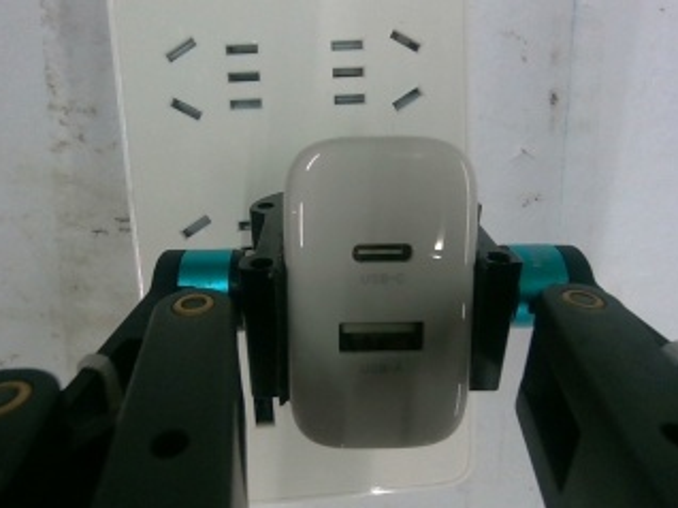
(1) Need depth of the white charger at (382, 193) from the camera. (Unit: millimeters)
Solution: The white charger at (382, 193) sits about 61 millimeters away.
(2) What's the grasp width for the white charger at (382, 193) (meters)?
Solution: About 0.025 meters.
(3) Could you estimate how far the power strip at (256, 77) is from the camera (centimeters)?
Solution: The camera is 11.1 centimeters from the power strip at (256, 77).
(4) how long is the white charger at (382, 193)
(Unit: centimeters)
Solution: I'd say 4.4 centimeters.
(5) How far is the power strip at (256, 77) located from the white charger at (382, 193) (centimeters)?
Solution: That's roughly 6.6 centimeters.
